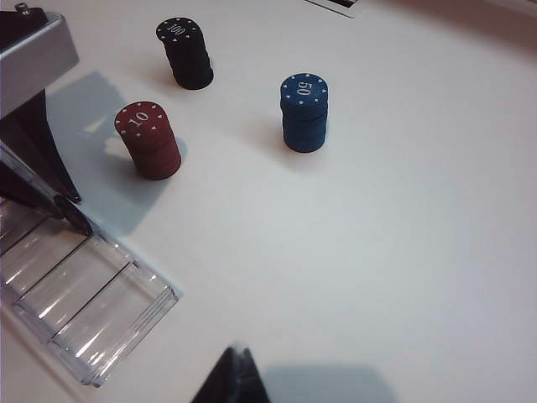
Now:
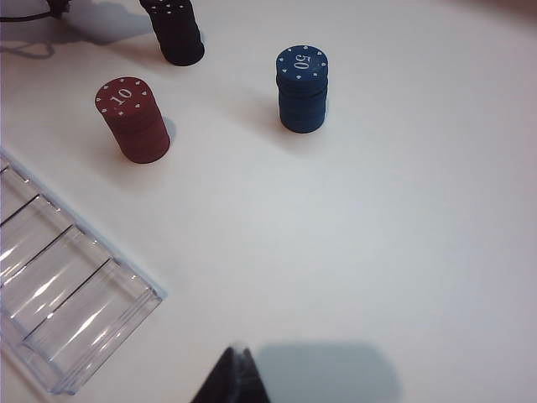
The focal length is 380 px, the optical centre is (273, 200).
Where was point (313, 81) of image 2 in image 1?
[314, 106]
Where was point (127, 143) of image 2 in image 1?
[146, 160]
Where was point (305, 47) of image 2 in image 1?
[307, 75]
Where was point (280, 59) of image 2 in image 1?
[284, 85]
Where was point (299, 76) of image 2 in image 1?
[301, 102]
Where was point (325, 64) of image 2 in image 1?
[325, 90]
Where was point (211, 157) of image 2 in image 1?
[220, 173]
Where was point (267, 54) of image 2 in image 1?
[270, 80]
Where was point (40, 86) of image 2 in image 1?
[62, 107]
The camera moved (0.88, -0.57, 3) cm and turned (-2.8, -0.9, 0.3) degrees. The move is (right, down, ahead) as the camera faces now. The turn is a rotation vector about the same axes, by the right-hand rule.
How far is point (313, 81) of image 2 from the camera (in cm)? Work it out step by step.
In image 1: (314, 106)
Lens distortion: small
Without the rotation = (314, 106) rotated by (2.8, 0.9, -0.3) degrees = (320, 86)
Parallax in x = 320 − 313 = 7 px, too small to triangulate
Estimated depth ≈ 27.9 cm
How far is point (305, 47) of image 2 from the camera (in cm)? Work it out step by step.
In image 1: (307, 75)
Lens distortion: small
Without the rotation = (307, 75) rotated by (2.8, 0.9, -0.3) degrees = (313, 54)
Parallax in x = 313 − 305 = 8 px, too small to triangulate
Estimated depth ≈ 29.4 cm
